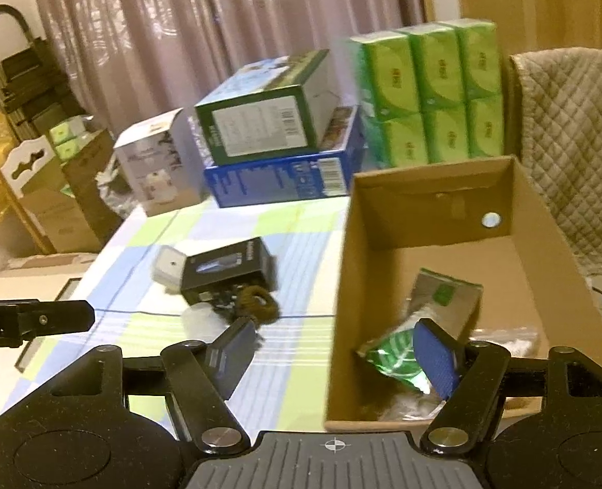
[request] What is the true 3D distance from the point at (151, 100) to the green label located at (444, 297)?
(a) 102.2 centimetres (b) 58.7 centimetres (c) 178.0 centimetres
[reply] c
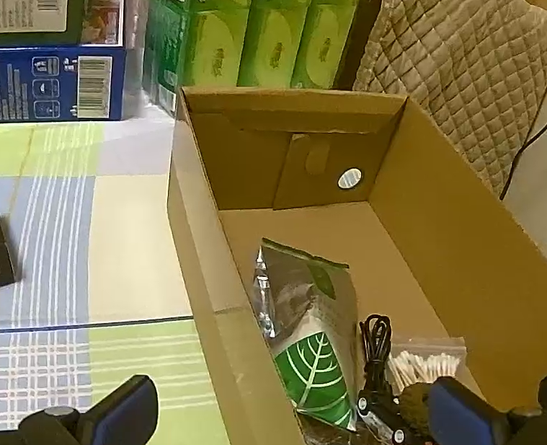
[request] What is the true 3D distance from the point at (481, 133) to the point at (134, 196)?
(a) 30.4 centimetres (b) 64.9 centimetres (c) 294.8 centimetres (d) 138.3 centimetres
[reply] b
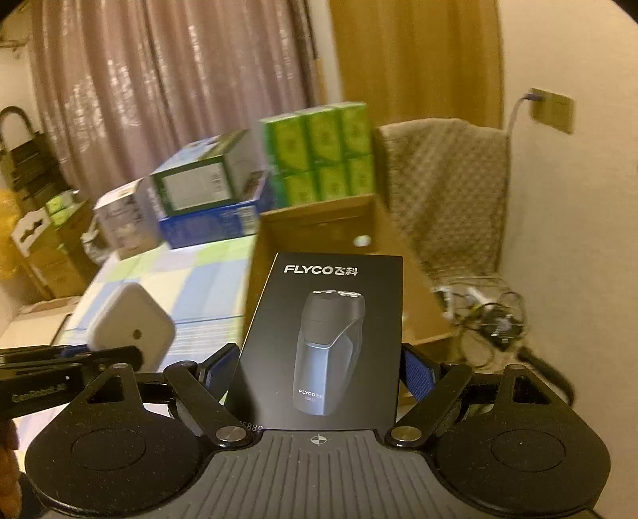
[request] What is the true 3D distance from the padded chair located at (447, 192) to the black FLYCO shaver box located at (325, 343)?
(a) 17.4 centimetres (b) 80.9 centimetres (c) 37.6 centimetres
[reply] b
